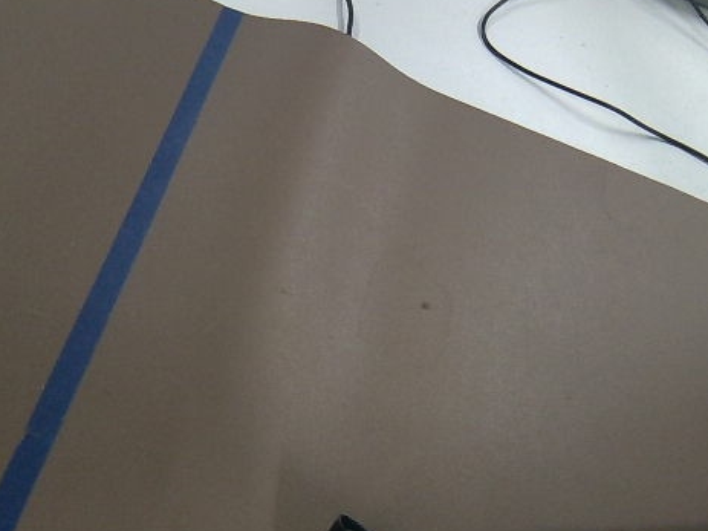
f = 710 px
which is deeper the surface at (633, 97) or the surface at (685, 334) The surface at (633, 97).
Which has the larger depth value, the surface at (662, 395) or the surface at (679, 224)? The surface at (679, 224).
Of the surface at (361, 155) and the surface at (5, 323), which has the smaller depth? The surface at (5, 323).
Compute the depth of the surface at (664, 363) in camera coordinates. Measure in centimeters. 32.2 centimetres.
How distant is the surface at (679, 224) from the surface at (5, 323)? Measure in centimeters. 31.3 centimetres.
